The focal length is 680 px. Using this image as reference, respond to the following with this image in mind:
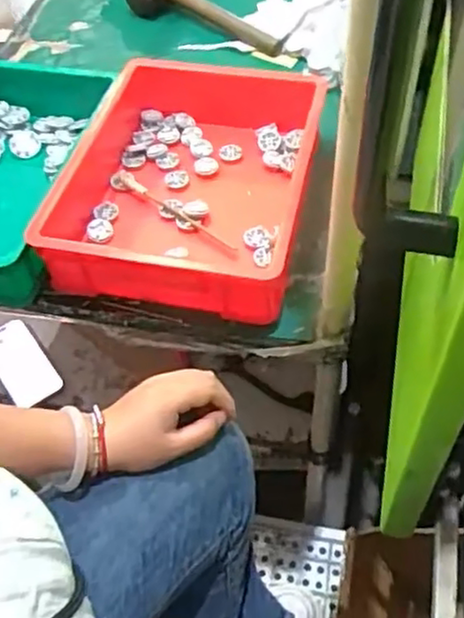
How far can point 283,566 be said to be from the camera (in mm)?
1047

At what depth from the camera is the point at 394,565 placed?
954mm

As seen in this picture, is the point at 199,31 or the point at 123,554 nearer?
the point at 123,554

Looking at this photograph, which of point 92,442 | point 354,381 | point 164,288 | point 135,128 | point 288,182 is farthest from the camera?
point 354,381

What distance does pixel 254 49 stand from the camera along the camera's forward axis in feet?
3.459

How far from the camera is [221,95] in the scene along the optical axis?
907 mm

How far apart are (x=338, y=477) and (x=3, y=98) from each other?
1.014 meters

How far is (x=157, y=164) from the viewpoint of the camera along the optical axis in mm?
890

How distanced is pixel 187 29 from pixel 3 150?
0.390 m

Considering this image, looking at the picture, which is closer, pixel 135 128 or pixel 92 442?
pixel 92 442

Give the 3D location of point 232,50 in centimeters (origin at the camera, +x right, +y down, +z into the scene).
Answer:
(0.1, -41.3, 105.7)

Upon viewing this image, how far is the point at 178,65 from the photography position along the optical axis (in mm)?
905

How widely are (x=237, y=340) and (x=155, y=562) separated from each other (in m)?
0.234

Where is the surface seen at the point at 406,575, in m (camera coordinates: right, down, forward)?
(0.240, 0.363, 0.971)

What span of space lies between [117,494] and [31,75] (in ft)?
2.050

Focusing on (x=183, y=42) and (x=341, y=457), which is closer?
(x=183, y=42)

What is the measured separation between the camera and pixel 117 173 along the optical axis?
87.3 cm

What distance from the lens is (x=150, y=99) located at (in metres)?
0.933

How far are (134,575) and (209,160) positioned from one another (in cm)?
51.2

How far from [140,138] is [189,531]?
0.544 meters

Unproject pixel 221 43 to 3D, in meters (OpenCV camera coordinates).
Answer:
(-0.017, -0.426, 1.061)

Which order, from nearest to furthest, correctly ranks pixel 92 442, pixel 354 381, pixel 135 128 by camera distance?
pixel 92 442 < pixel 135 128 < pixel 354 381

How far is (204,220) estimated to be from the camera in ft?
2.672
